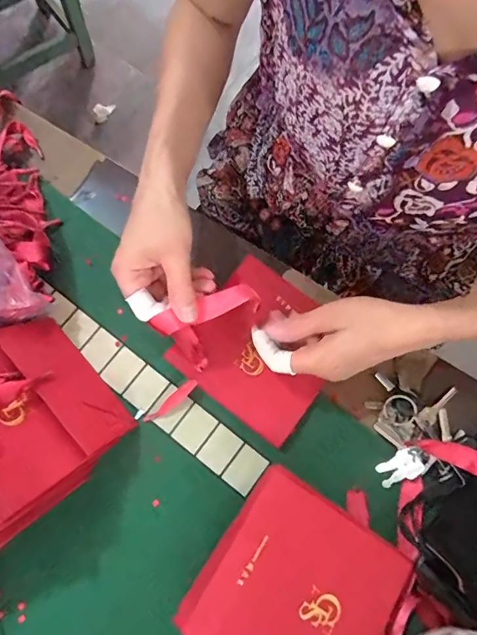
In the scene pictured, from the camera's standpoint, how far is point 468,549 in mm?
362

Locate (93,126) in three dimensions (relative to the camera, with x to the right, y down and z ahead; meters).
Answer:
(-0.353, -0.465, 1.011)

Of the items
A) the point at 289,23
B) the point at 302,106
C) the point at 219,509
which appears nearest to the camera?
the point at 289,23

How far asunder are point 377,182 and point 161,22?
3.553 ft

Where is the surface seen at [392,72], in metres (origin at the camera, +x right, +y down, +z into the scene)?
(0.094, -0.150, 0.254)

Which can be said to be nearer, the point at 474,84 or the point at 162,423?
the point at 474,84

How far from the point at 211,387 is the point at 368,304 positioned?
0.165 m

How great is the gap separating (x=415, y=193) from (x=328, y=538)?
29.1 cm

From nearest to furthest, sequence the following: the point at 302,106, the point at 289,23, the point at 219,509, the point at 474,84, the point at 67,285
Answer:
the point at 474,84 < the point at 289,23 < the point at 302,106 < the point at 219,509 < the point at 67,285

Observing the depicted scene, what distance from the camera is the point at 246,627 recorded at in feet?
1.060

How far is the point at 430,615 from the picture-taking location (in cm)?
35.4

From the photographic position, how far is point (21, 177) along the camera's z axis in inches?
17.49

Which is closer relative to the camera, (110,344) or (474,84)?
(474,84)

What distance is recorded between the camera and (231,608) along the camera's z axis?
32.6cm

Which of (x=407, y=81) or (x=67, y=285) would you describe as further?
(x=67, y=285)

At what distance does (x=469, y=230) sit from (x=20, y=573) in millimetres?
493

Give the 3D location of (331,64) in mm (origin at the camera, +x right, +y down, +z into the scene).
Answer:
(61, -166, 272)

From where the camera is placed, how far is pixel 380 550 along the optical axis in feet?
1.172

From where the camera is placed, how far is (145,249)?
332 mm

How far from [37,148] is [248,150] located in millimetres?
237

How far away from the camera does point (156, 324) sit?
34.9 centimetres

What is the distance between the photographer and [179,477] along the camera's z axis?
1.301ft

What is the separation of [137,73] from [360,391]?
1036 millimetres
